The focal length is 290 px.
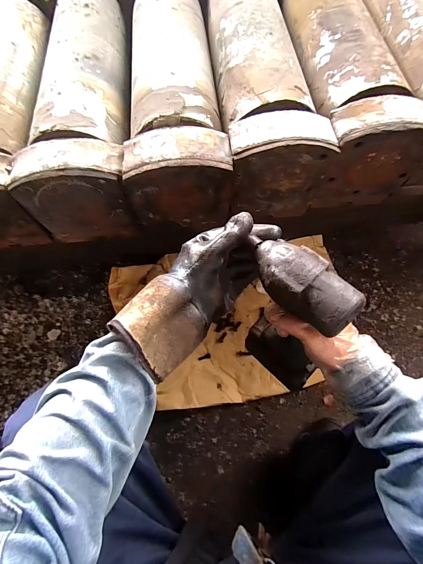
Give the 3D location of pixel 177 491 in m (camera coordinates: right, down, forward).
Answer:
(-0.079, 0.489, 0.698)

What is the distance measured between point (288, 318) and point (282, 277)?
2.57 inches

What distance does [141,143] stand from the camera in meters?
0.413

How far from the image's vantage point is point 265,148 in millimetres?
400

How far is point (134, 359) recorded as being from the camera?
0.294 m

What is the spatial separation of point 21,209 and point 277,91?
0.444 metres

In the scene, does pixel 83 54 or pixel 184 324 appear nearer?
pixel 184 324

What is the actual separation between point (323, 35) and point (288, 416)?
0.815 m

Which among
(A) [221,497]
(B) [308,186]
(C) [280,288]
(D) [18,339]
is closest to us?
(C) [280,288]

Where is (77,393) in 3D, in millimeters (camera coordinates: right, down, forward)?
(-123, 101, 268)

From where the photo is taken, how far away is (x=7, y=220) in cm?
48.2

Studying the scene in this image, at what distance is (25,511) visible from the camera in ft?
0.717

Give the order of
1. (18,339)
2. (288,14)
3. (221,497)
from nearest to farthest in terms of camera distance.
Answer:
(288,14) → (221,497) → (18,339)

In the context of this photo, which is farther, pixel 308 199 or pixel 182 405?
pixel 182 405

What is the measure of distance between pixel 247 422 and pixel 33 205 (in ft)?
2.185

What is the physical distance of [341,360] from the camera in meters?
0.324

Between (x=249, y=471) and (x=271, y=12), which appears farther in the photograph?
(x=249, y=471)

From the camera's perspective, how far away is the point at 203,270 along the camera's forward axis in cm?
33.2

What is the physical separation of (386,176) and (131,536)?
635mm

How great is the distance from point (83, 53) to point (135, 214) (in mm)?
302

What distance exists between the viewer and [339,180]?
1.605 ft

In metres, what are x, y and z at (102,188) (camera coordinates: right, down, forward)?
(-0.166, -0.144, 0.434)

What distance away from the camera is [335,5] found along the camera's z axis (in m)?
0.505
